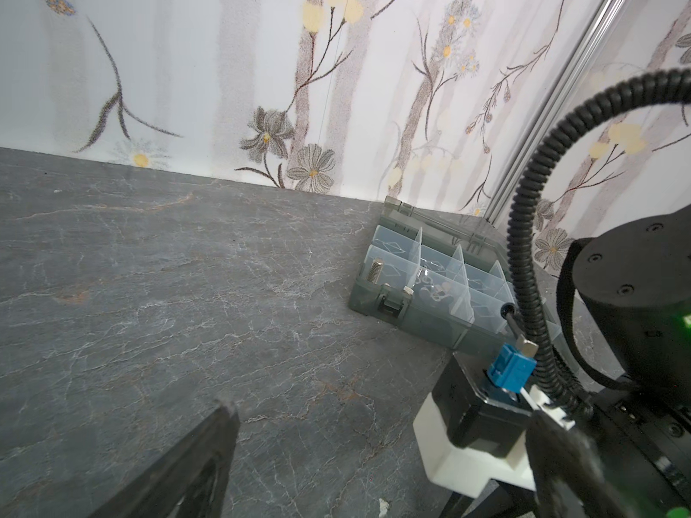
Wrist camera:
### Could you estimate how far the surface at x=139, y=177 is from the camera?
The depth is 17.4 inches.

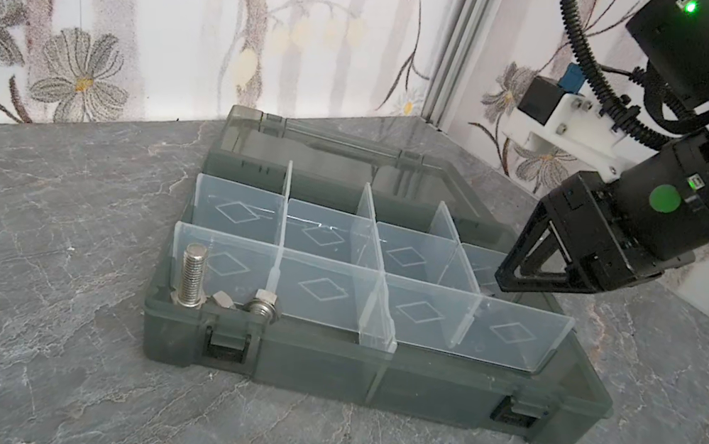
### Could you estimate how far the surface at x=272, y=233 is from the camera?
The depth is 14.9 inches.

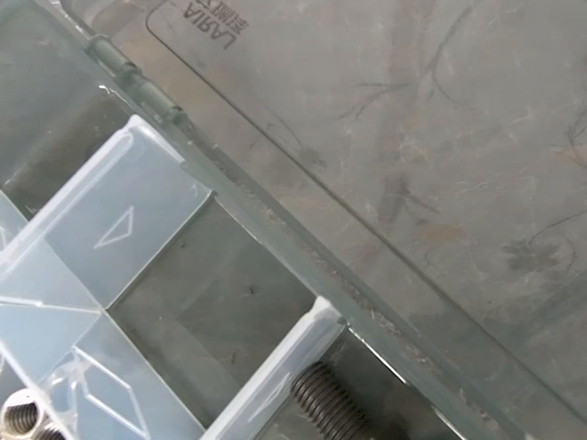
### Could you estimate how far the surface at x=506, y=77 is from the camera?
The depth is 6.9 inches.

